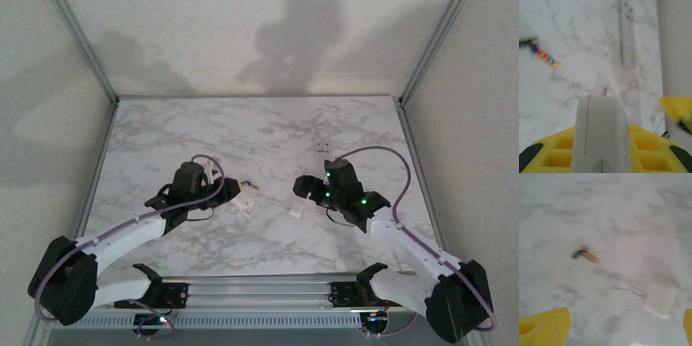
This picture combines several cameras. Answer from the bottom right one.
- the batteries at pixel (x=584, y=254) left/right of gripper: Left
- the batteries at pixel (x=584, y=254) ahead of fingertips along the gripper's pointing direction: 8 in
